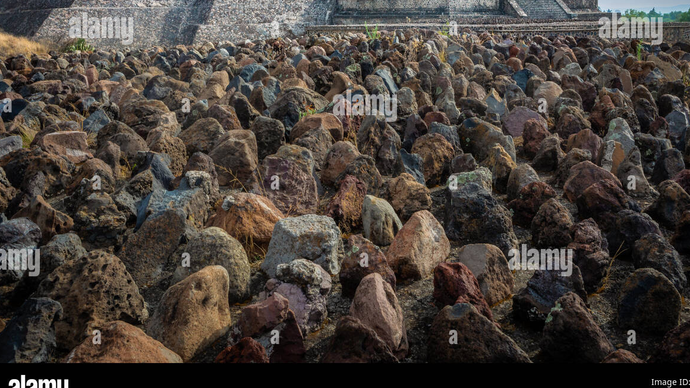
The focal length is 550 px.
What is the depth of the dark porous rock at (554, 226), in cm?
243.6
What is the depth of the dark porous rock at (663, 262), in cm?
216.6
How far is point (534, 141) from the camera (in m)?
3.896
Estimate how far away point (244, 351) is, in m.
1.611
